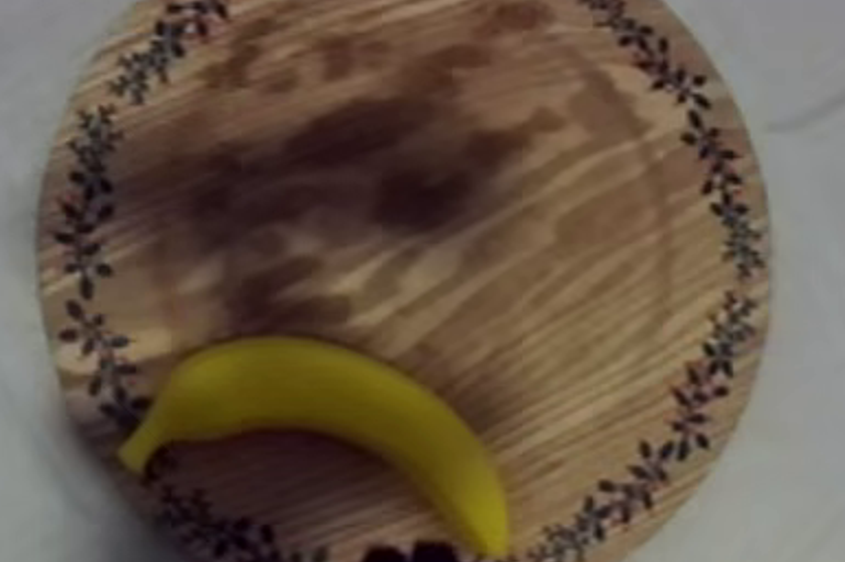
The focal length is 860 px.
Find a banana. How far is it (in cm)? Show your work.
Pixel: (271, 383)
Edge pixels: (158, 391), (493, 469)
Apparent span = √((493 - 158)² + (469 - 391)²) = 344 px
Actual span ≈ 12.4 cm
Distance from the camera = focal length · actual span / apparent span = 860 · 12.4 / 344 = 31.0 cm
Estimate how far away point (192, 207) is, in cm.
31.6
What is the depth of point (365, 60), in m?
0.330
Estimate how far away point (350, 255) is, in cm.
32.8
